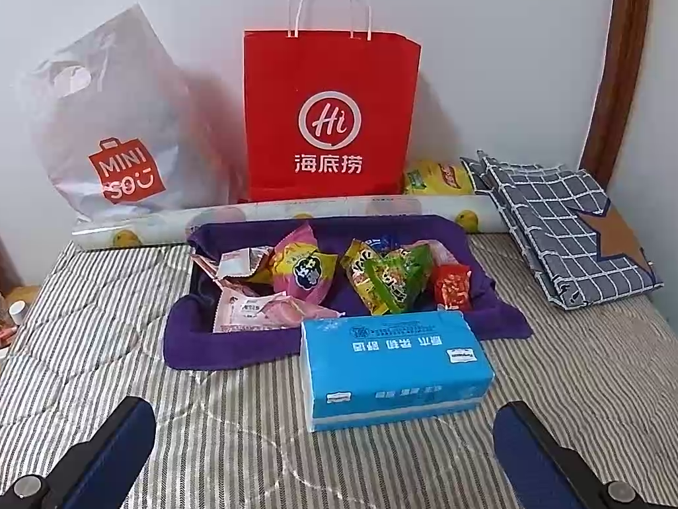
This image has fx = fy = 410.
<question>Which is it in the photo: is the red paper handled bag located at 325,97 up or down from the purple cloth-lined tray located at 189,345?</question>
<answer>up</answer>
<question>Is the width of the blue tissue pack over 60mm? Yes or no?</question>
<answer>yes</answer>
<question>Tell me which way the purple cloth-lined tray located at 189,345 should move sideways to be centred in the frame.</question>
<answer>right</answer>
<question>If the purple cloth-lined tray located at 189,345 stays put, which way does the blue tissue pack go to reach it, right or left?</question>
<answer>left</answer>
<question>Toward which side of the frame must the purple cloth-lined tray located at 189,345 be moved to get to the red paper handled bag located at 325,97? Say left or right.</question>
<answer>right</answer>
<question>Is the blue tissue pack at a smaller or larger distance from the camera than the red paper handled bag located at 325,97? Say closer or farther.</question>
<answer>closer</answer>
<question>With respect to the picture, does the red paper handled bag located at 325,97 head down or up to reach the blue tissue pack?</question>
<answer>down</answer>
